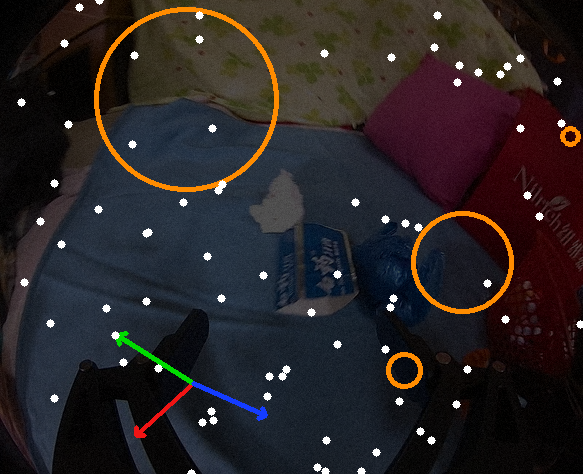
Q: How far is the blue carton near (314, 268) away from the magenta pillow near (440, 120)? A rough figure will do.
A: Just about 405 mm.
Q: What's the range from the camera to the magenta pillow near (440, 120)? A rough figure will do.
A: Roughly 314 mm from the viewpoint.
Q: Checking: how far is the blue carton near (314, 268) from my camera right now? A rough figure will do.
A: It's about 201 mm away.
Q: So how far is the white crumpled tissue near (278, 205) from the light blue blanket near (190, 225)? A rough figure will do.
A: Straight line: 114 mm.
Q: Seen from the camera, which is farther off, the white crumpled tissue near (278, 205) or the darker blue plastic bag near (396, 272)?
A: The white crumpled tissue is further.
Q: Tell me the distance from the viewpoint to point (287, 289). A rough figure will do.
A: Point (287, 289) sits about 200 mm away.
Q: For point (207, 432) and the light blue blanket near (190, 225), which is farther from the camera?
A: The light blue blanket near (190, 225) sits farther back.
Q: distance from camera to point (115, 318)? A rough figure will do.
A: Maybe 170 mm.
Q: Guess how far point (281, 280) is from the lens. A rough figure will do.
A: Its depth is about 215 mm.
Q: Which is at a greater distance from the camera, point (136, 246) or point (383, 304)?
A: Point (136, 246), it's more distant.
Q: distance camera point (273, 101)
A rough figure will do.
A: 568 mm from the camera.
